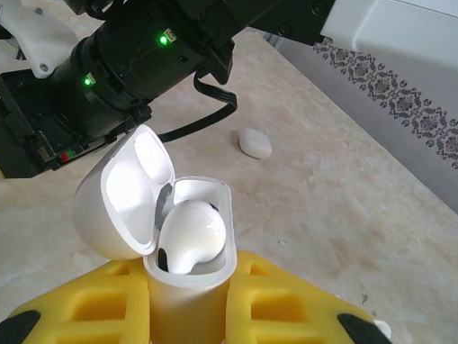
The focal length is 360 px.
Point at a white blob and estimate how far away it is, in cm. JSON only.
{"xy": [254, 141], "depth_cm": 46.7}
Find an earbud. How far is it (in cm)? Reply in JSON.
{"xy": [193, 231], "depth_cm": 7.8}
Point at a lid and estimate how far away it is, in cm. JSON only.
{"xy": [115, 207], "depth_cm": 7.6}
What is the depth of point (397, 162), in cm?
67.4
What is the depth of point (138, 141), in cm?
10.6
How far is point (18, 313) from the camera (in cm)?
6.1
